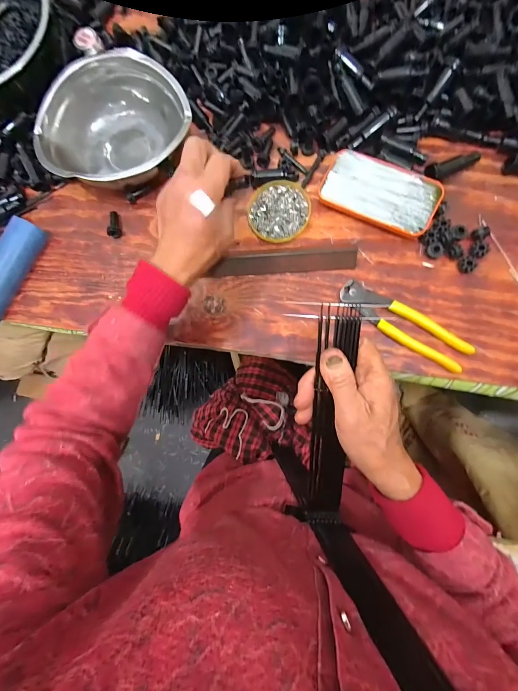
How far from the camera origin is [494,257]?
1.228 ft

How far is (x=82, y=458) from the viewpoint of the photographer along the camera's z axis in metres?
0.265

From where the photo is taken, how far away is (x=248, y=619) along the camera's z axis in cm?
16.7

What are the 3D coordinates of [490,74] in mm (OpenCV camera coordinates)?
(284, -333, 372)

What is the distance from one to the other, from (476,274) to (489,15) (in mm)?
322

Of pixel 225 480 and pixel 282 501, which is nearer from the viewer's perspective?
pixel 282 501

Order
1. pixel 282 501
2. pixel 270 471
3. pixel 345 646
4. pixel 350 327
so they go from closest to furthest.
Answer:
pixel 345 646, pixel 350 327, pixel 282 501, pixel 270 471

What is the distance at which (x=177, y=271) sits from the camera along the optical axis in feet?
1.006

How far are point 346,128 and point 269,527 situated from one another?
0.501m

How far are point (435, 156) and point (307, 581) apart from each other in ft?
1.638

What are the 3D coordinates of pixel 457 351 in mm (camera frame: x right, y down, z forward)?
(236, 7, 359)

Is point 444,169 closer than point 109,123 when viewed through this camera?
Yes

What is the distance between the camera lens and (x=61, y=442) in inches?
10.33

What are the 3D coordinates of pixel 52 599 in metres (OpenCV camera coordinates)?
(-0.123, 0.151, 0.180)

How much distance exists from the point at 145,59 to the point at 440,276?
477mm

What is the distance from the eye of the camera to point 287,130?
43.3cm

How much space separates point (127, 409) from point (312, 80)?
1.509ft

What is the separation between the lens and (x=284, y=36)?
41.5 cm

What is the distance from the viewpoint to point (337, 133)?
0.418 metres

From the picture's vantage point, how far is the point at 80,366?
0.297 m

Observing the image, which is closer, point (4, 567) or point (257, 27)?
point (4, 567)

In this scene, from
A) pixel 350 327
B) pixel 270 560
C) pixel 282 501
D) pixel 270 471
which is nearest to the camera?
pixel 270 560

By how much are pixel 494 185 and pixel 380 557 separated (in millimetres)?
453
